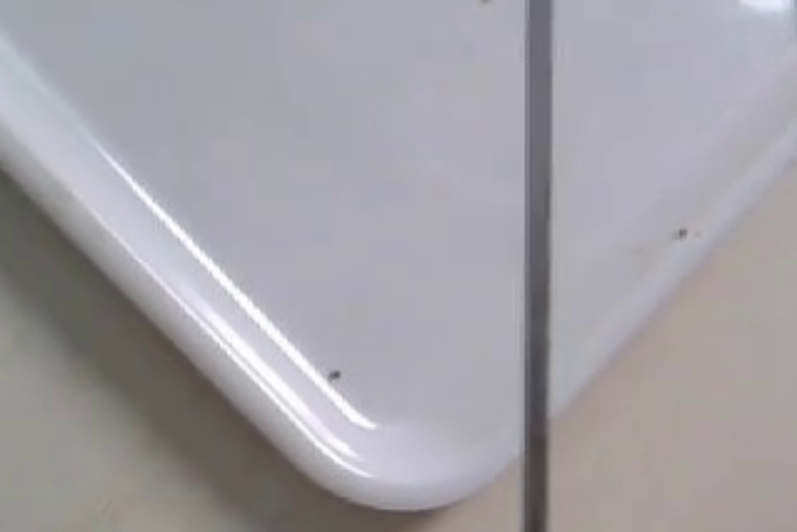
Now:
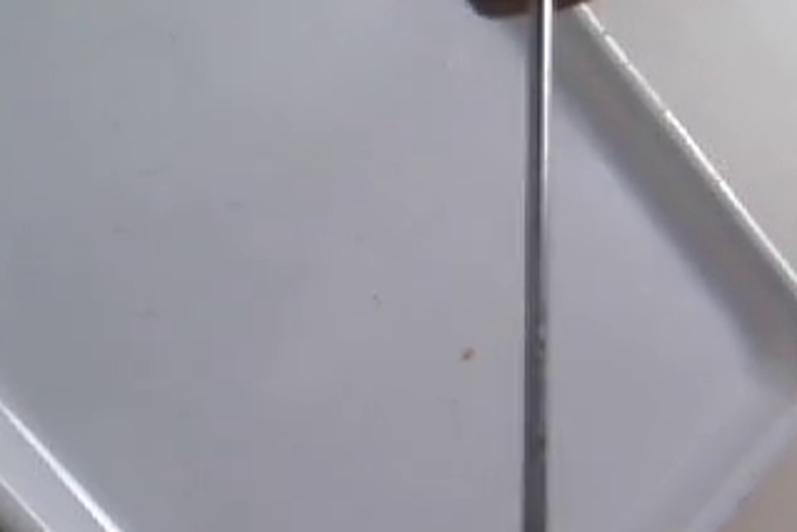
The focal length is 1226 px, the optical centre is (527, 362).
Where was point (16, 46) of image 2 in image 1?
out of view
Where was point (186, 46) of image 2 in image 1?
out of view
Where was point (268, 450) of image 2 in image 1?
[272, 88]
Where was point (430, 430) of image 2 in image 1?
[450, 77]
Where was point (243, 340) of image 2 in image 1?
out of view
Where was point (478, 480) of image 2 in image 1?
[503, 133]
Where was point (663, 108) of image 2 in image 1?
out of view
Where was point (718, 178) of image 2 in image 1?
out of view
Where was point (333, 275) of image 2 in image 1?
out of view
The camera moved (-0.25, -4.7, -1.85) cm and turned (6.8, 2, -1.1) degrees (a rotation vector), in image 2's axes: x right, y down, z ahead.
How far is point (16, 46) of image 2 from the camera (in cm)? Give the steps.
Match in image 1: out of view, so can't triangulate
Estimated depth: about 27.0 cm
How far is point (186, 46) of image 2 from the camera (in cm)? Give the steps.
Match in image 1: out of view, so can't triangulate
Estimated depth: about 28.7 cm
